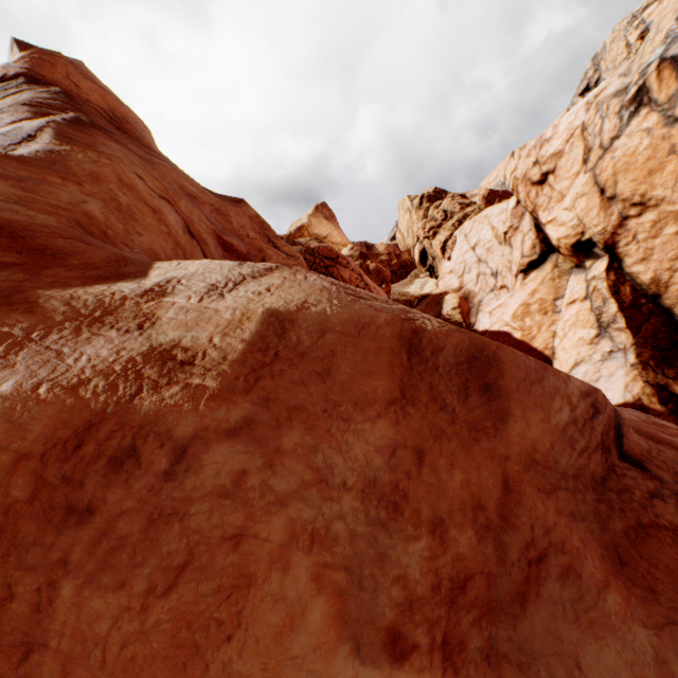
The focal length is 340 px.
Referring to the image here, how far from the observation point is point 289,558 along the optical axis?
1527mm

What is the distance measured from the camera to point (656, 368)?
14750mm

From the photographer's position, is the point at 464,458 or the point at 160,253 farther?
the point at 160,253

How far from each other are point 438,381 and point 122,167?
19.5 feet

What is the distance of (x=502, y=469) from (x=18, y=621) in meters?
2.62

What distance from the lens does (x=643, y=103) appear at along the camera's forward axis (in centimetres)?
1442

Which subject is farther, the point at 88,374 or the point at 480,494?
the point at 480,494

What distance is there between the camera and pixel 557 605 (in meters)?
2.03

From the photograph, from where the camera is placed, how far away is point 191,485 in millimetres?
1599

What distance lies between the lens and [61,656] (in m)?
1.37

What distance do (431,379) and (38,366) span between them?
2.35 meters

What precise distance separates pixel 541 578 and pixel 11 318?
11.9 feet

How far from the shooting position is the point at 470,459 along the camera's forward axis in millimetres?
2234

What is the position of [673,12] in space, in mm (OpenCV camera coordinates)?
(13749, -13444, 13945)

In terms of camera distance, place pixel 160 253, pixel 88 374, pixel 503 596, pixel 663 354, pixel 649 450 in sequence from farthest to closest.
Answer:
pixel 663 354 > pixel 160 253 > pixel 649 450 > pixel 503 596 > pixel 88 374

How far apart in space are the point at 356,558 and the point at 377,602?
219 mm

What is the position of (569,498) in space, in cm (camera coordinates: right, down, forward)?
(167, 116, 246)

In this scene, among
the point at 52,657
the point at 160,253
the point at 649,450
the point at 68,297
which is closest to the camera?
the point at 52,657

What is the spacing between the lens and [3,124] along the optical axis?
7.26m

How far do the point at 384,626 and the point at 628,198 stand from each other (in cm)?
2066

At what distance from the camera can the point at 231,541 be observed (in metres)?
1.52

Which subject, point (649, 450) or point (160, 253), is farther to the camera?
point (160, 253)

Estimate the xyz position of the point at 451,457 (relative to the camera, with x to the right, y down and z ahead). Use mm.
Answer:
(723, 757, 2172)
